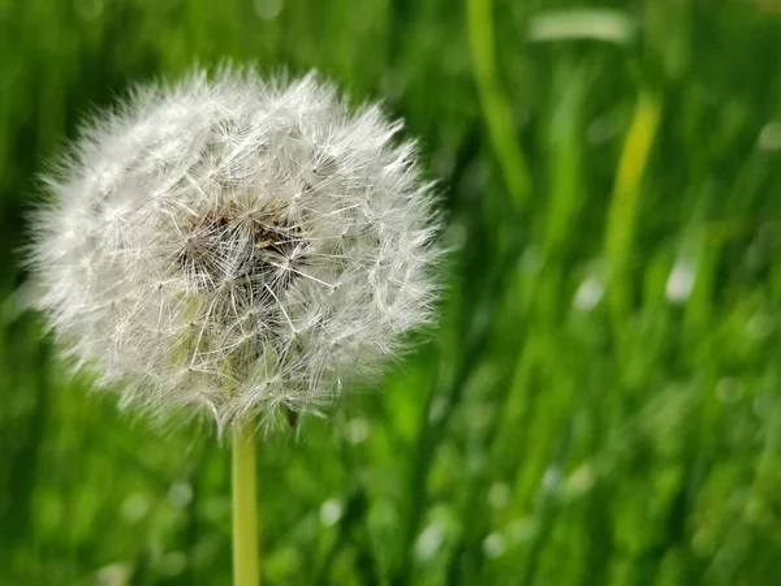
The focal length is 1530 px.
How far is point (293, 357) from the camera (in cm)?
16.0
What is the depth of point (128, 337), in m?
0.165
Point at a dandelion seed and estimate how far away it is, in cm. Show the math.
Pixel: (237, 246)
Edge pixels: (34, 270), (436, 227)
Apparent size = √((436 − 34)² + (270 − 227)²) = 404 px
Physical size ≈ 4.4 cm
Distance from the camera = focal length × physical size / apparent size = 1530 × 4.4 / 404 = 16.7 cm
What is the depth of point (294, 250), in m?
0.162
